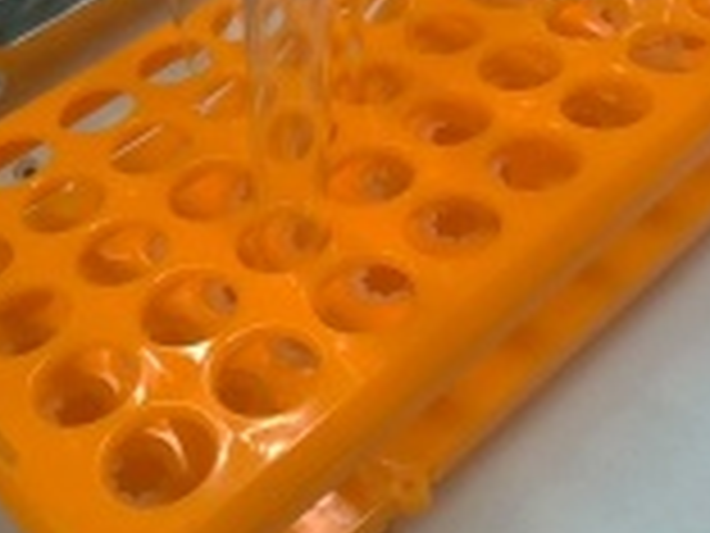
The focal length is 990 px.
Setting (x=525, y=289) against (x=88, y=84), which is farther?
(x=88, y=84)

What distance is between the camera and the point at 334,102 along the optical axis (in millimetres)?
213

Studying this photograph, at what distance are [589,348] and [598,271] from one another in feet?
0.08

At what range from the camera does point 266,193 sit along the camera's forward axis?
194 millimetres

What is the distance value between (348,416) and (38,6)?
0.17 metres

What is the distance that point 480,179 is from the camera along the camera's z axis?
0.19 metres

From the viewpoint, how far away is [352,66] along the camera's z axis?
0.22 metres

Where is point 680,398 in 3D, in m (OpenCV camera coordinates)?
(0.068, 0.027, 0.208)

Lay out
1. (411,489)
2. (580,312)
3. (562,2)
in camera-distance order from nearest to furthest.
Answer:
(411,489)
(580,312)
(562,2)

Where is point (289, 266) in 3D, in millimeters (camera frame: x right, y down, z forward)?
(-12, 0, 185)

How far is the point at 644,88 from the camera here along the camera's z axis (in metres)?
0.20

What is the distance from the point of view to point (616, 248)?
204 mm

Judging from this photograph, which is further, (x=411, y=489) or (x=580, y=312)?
(x=580, y=312)

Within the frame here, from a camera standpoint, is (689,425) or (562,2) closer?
(689,425)

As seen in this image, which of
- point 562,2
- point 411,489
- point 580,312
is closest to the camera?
point 411,489

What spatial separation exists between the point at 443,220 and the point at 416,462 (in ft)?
0.15

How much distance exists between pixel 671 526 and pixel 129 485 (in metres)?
0.10

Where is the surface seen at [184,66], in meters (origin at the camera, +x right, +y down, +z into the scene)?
(-0.042, -0.049, 0.242)

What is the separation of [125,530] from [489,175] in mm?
93

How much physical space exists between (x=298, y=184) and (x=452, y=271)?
3.7 cm

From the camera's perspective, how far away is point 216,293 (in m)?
0.18

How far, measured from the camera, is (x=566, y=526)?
0.19 meters

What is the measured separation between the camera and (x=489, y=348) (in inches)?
6.92
